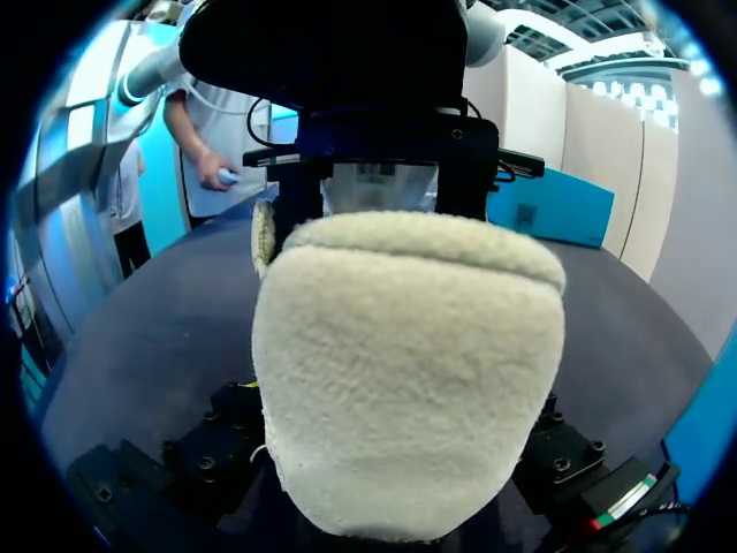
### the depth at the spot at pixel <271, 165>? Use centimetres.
approx. 9.2 centimetres

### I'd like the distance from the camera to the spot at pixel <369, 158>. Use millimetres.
approx. 81 millimetres

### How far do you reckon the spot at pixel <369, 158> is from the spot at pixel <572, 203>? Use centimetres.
approx. 47.9 centimetres

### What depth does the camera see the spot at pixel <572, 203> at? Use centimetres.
approx. 35.4 centimetres

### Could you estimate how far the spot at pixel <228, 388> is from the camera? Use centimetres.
approx. 6.5 centimetres

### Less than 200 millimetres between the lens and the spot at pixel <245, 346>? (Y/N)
Y

